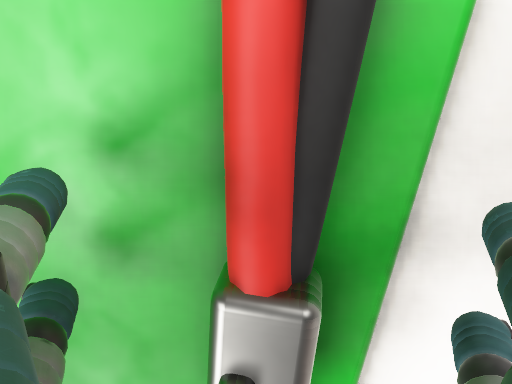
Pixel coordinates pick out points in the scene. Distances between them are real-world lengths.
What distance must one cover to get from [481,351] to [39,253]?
0.115 metres

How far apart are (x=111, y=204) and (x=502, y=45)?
0.137m

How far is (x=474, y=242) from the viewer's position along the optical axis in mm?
156

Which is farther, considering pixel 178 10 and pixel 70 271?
pixel 70 271

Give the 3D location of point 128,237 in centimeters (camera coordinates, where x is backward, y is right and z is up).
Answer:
(-15.2, -4.6, -1.6)

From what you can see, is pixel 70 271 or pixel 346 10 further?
pixel 70 271

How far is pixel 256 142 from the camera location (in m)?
0.109

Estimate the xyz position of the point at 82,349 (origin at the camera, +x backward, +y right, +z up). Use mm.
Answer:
(-174, -72, -65)

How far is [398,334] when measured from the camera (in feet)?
0.572

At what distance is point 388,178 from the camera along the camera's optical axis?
5.42 inches

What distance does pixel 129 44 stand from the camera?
12.6 cm

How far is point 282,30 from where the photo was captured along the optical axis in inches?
3.94

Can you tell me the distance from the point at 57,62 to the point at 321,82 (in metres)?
0.081

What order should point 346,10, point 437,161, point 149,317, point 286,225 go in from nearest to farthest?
point 346,10 < point 286,225 < point 437,161 < point 149,317

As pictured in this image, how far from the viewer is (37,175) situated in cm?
11.3

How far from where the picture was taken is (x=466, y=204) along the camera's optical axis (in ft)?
0.494

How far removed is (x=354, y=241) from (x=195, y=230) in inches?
2.21

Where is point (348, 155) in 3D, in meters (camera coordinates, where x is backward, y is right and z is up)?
(-0.135, 0.030, 0.012)

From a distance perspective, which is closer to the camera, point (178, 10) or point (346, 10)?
point (346, 10)

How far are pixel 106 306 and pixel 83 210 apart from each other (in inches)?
1.63

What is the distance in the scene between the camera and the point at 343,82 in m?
0.109

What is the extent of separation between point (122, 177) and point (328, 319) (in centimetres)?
9.2

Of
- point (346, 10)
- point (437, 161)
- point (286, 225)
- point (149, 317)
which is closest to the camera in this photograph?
point (346, 10)
